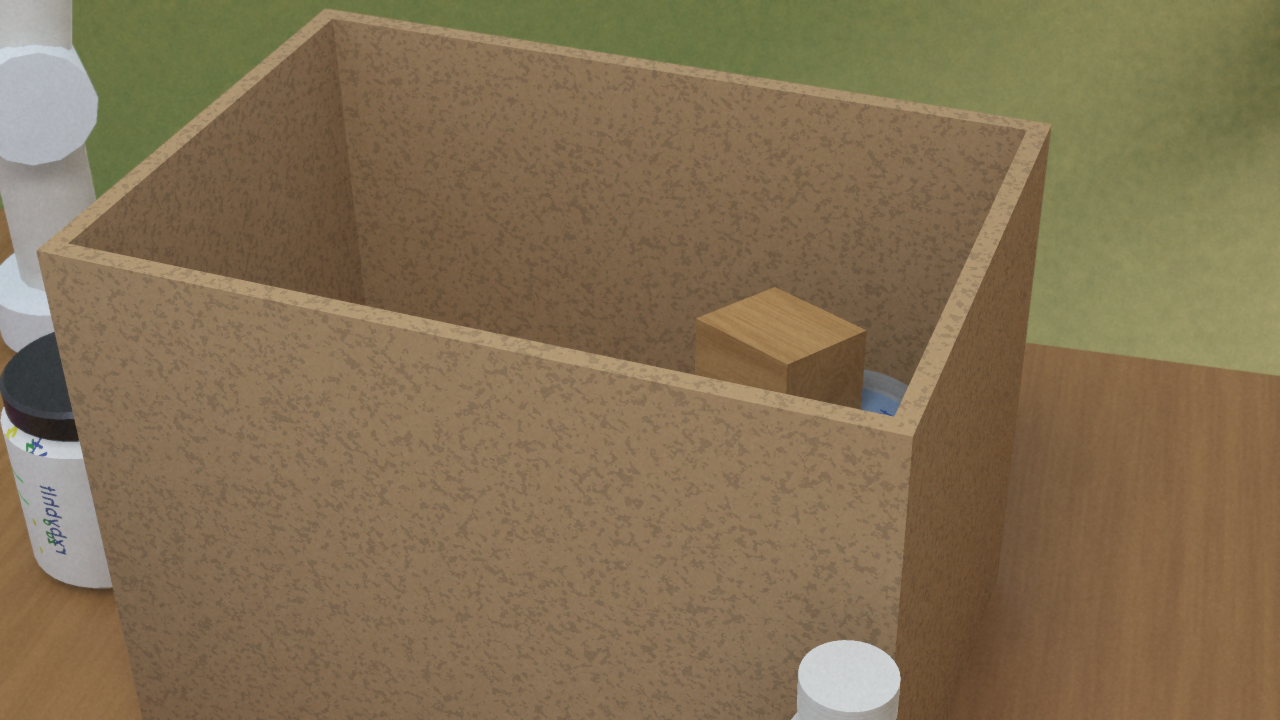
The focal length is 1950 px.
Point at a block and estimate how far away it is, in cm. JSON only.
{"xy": [783, 348], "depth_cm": 69.9}
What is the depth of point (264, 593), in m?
0.707
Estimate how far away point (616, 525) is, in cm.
62.3
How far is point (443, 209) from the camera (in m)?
0.829
